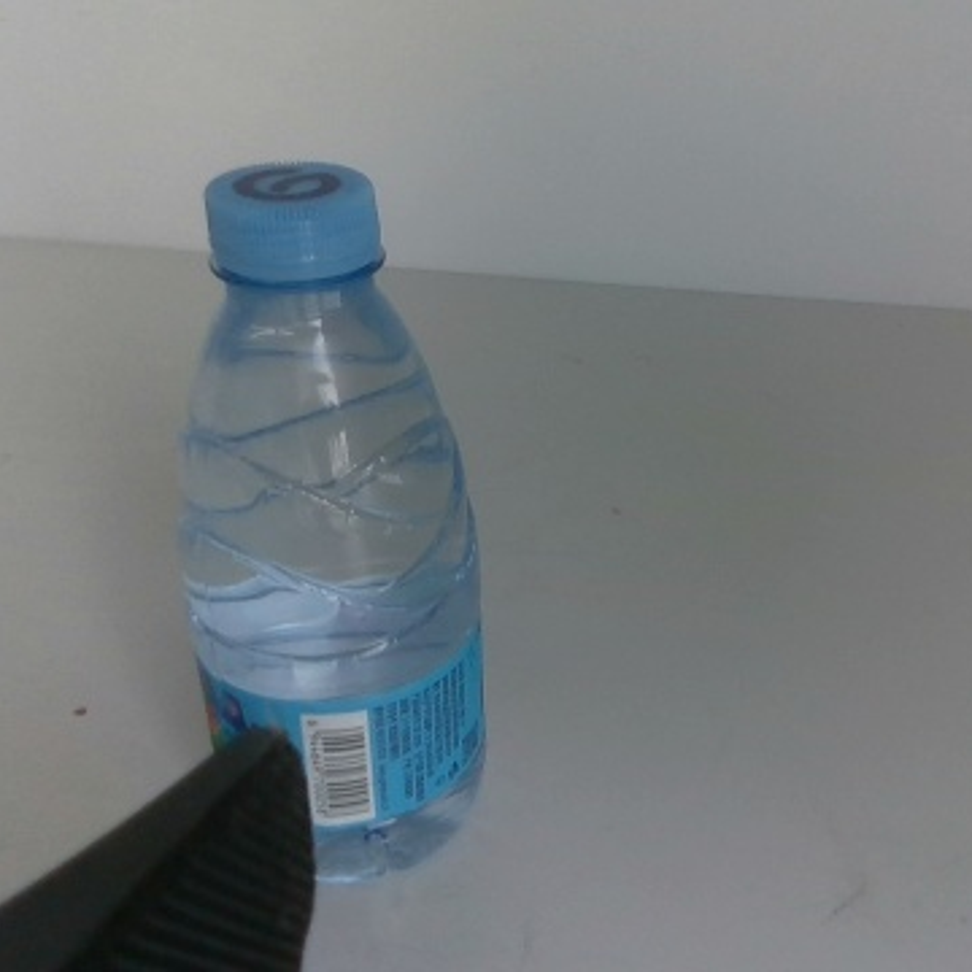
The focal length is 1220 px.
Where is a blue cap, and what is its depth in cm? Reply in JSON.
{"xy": [292, 225], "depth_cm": 21.4}
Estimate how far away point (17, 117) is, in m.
0.611
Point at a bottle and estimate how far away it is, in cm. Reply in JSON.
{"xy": [330, 530], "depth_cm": 24.2}
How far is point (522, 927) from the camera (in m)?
0.287
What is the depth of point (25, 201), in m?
0.635
